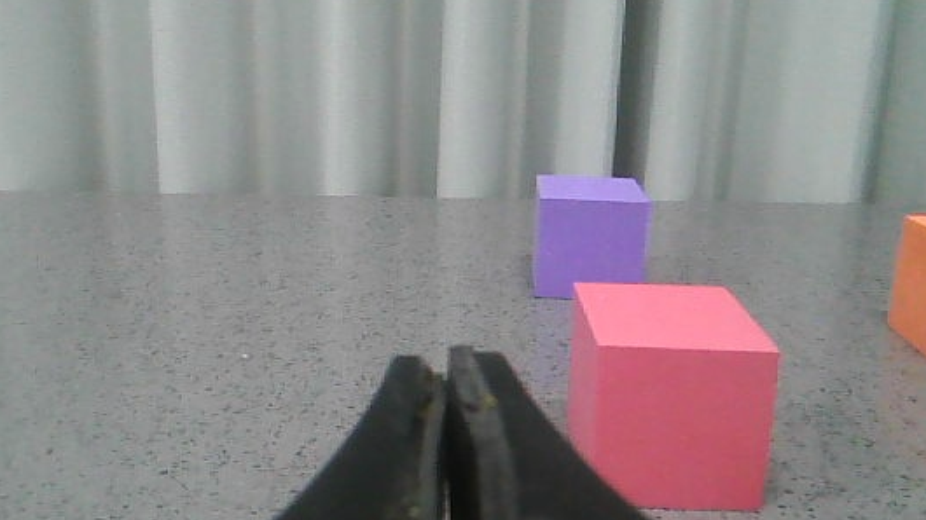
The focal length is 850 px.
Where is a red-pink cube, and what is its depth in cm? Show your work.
Location: (673, 367)
Edge pixels: (666, 506), (678, 286)
Size in pixels = √((678 - 666)² + (506 - 286)²) = 220 px
Physical size ≈ 8.1 cm
Distance = focal length × physical size / size in pixels = 850 × 8.1 / 220 = 31.3 cm
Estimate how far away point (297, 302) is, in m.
0.481
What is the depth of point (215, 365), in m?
0.400
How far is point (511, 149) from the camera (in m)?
0.736
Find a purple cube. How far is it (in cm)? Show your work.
Location: (591, 218)
Edge pixels: (536, 235), (646, 240)
Size in pixels = √((646 - 536)² + (240 - 235)²) = 110 px
Physical size ≈ 6.1 cm
Distance = focal length × physical size / size in pixels = 850 × 6.1 / 110 = 47.1 cm
